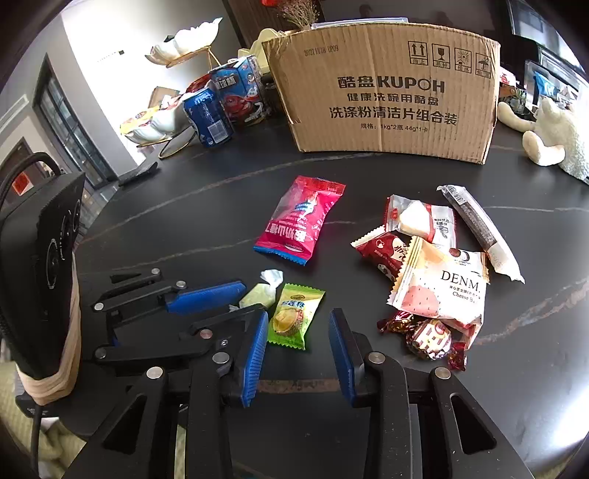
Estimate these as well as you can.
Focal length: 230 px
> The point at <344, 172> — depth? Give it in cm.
approximately 22.6cm
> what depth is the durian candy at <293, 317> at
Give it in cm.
approximately 13.8cm
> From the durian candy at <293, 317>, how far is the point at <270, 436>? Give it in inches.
approximately 3.2in
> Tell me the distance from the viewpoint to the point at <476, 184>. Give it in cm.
approximately 17.1cm
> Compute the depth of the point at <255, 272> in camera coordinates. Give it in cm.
approximately 18.2cm
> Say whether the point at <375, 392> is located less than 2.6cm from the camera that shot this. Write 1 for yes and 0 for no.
0
